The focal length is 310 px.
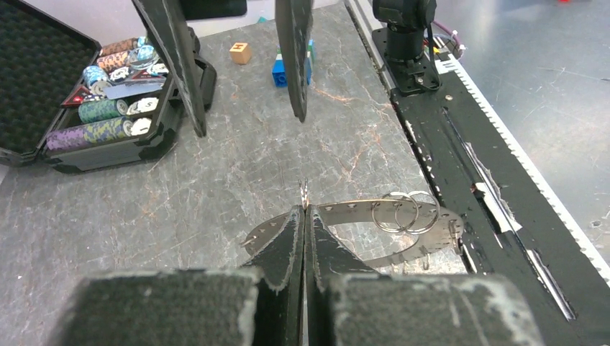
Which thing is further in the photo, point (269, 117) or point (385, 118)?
point (269, 117)

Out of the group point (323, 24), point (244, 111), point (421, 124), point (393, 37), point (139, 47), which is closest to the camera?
point (421, 124)

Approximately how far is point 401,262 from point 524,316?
33.6 centimetres

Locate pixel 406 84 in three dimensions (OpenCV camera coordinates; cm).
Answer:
(16.0, -14.7, 51.2)

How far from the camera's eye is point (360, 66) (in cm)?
57.5

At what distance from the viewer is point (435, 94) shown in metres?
0.497

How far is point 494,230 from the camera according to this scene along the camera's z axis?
0.359m

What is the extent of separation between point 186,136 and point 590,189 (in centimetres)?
58.1

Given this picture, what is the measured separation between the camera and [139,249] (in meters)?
0.424

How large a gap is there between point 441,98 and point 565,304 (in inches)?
12.33

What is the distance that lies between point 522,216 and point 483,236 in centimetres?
5.1

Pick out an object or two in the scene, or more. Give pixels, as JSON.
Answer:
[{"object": "keyring", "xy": [389, 228]}]

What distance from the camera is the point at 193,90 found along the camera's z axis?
0.491 ft

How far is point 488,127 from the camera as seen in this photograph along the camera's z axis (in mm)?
442

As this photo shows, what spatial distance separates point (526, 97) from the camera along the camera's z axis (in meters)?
0.463

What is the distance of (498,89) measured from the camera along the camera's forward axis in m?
0.482

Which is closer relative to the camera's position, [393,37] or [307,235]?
[307,235]

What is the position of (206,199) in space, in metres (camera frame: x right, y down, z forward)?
(-0.151, 0.037, 0.455)
